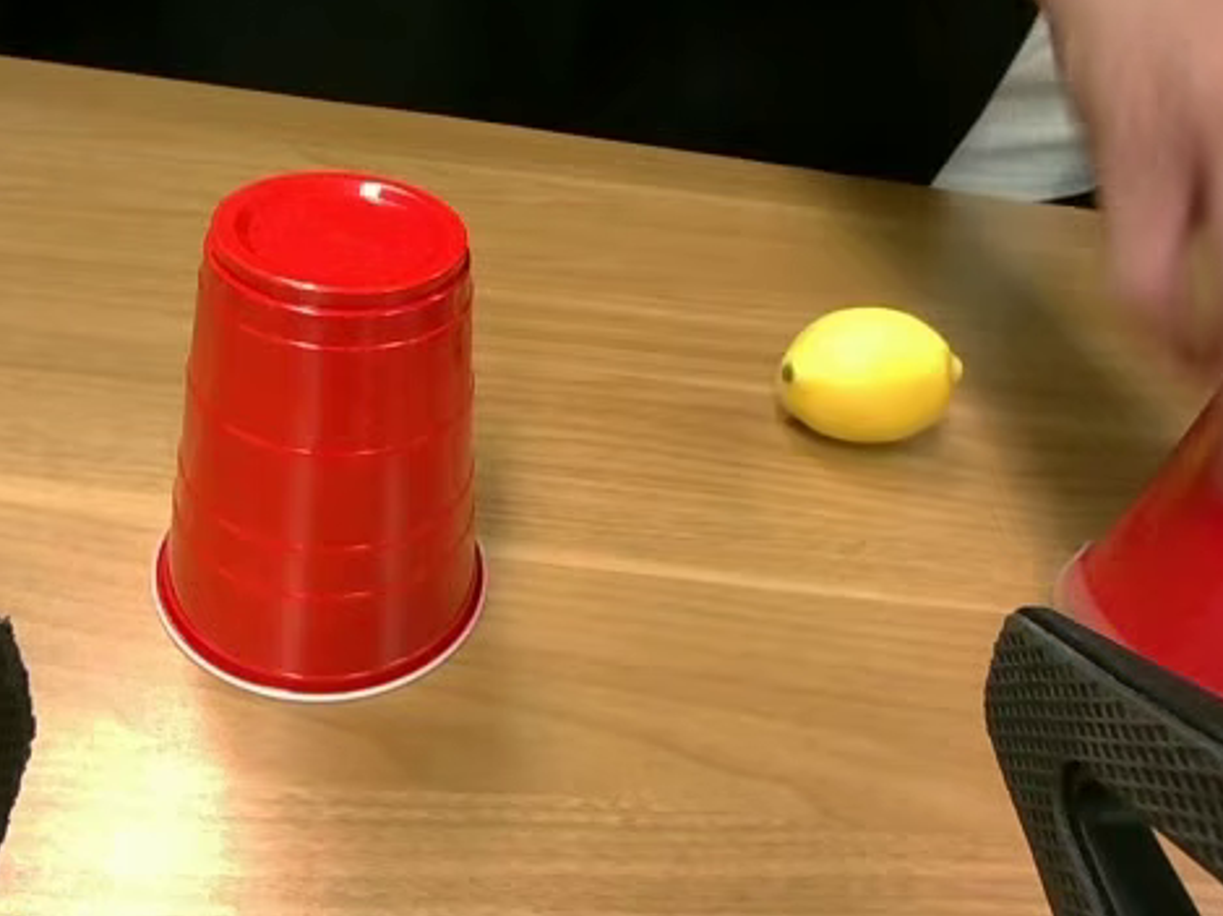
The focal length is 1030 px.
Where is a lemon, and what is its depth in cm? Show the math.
Pixel: (869, 377)
Edges: (780, 375), (960, 375)
Size in the image = 960 - 780 = 180 px
Physical size ≈ 6.7 cm
Distance = focal length × physical size / size in the image = 1030 × 6.7 / 180 = 38.3 cm
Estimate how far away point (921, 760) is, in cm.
27.1
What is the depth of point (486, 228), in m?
0.497
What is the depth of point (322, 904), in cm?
22.0
